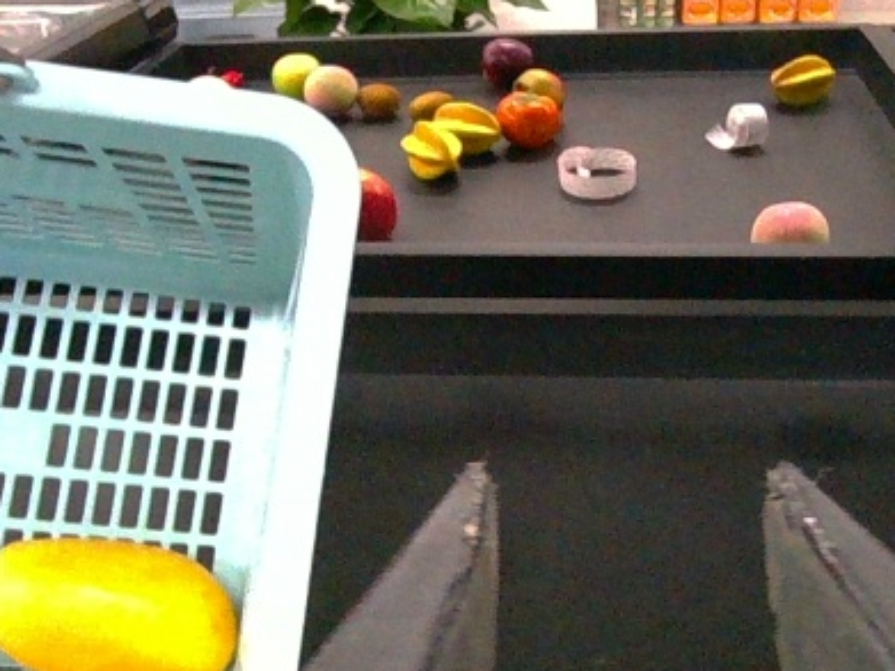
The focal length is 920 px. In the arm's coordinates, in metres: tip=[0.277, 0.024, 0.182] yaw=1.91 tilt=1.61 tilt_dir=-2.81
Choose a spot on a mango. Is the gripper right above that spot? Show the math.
Mango: at (108, 610)
Spot straight below the gripper: below the picture
Offset right in the picture ~ -0.223 m
Offset up in the picture ~ 0.226 m
Picture right, in the arm's axes = (cos(yaw), sin(yaw)) = (cos(1.91), sin(1.91)) = (-0.333, 0.943)
Picture up, in the arm's axes = (-sin(yaw), cos(yaw)) = (-0.943, -0.333)
Move = offset right * picture right + offset up * picture up = -0.223 * (-0.333, 0.943) + 0.226 * (-0.943, -0.333) = (-0.139, -0.286) m
New position = tip + move = (0.277, 0.024) + (-0.139, -0.286) = (0.138, -0.262) m
Length of the move = sqrt((-0.139)**2 + (-0.286)**2) = 0.318 m
Lined up (within 0.02 m)? 0.318 >= 0.02, so no
